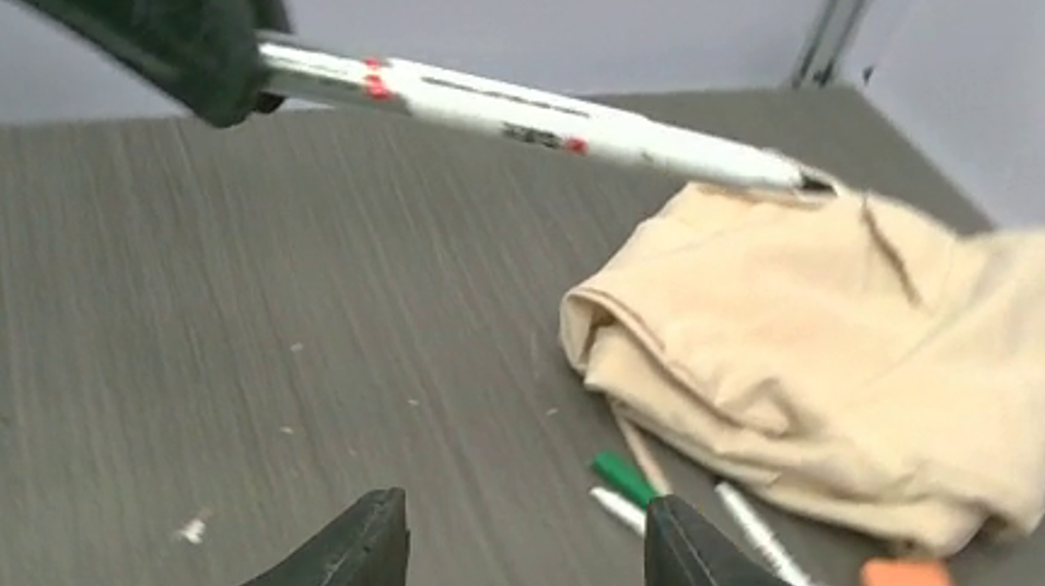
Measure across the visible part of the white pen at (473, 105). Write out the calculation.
Real size ≈ 10.2 cm
Opposite edges: (263, 61), (818, 177)
Apparent size = √((818 − 263)² + (177 − 61)²) = 567 px
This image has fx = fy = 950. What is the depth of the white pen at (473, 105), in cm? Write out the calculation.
Distance = focal length × real size ÷ apparent size = 950 × 10.2 ÷ 567 = 17.1 cm
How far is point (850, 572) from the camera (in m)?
0.467
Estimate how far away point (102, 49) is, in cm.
16.2
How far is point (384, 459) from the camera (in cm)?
46.1
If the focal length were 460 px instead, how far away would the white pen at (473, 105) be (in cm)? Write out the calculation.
Distance = focal length × real size ÷ apparent size = 460 × 10.2 ÷ 567 = 8.3 cm
